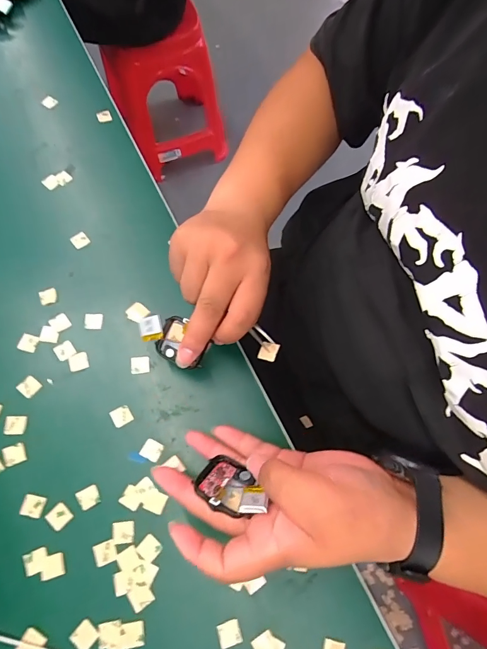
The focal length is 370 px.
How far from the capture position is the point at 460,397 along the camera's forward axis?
26.5 cm

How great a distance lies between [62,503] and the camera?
303mm

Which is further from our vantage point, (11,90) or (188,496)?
(11,90)

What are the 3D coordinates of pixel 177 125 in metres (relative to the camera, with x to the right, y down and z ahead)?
(-0.261, -0.787, 1.455)

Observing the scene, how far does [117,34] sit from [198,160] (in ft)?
1.41

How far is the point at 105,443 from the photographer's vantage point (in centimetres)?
32.0

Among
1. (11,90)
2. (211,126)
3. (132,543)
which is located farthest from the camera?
(211,126)

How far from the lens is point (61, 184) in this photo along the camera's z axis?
0.41 m

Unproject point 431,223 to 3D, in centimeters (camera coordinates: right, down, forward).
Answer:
(12.8, -6.8, 25.0)

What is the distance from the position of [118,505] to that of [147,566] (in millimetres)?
51

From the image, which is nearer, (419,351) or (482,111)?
(482,111)

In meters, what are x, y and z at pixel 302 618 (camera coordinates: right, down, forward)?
(0.045, 0.225, 0.281)

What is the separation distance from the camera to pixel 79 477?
1.016ft

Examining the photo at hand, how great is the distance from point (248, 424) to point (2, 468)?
211mm

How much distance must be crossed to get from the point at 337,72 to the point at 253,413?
333mm

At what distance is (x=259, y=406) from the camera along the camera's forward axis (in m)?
0.34

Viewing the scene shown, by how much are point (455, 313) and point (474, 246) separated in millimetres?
44

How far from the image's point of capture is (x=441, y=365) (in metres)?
0.27

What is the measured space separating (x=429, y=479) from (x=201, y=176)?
1.29 meters

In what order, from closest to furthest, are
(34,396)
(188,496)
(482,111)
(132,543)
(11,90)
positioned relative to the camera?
(482,111) < (188,496) < (132,543) < (34,396) < (11,90)

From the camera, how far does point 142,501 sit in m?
0.30

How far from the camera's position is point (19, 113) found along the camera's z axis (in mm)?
441

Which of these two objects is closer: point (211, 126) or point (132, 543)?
point (132, 543)
